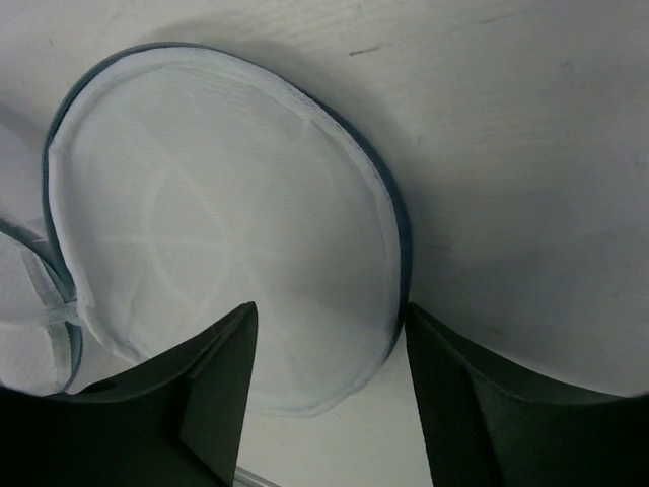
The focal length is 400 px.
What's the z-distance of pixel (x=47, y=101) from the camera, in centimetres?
20.5 centimetres.

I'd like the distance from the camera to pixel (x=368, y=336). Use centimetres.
15.2 centimetres.

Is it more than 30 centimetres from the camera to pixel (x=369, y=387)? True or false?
False.

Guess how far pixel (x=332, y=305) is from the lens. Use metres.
0.154 metres.

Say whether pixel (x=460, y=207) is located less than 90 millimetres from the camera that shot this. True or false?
False.

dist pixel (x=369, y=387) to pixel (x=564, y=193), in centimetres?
12.0 centimetres.

